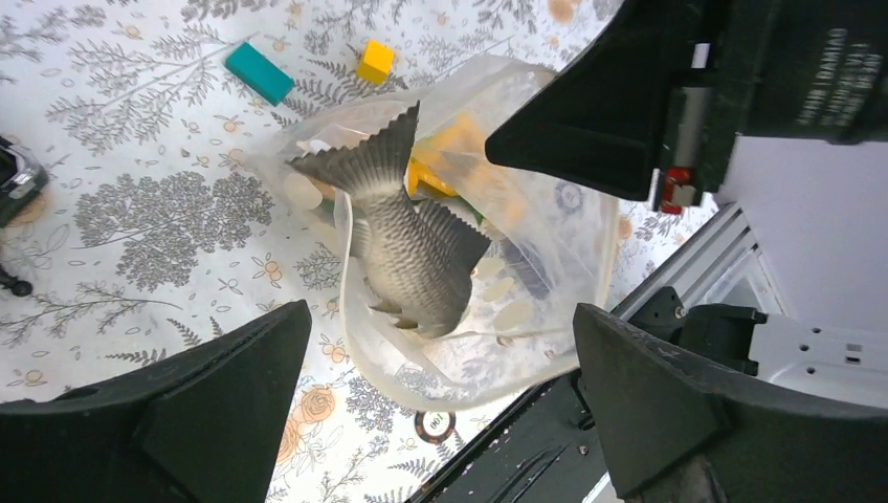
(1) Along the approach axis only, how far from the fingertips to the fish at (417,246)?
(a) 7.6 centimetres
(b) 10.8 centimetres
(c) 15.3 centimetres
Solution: (a) 7.6 centimetres
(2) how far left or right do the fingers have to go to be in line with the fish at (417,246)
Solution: left 1.3 centimetres
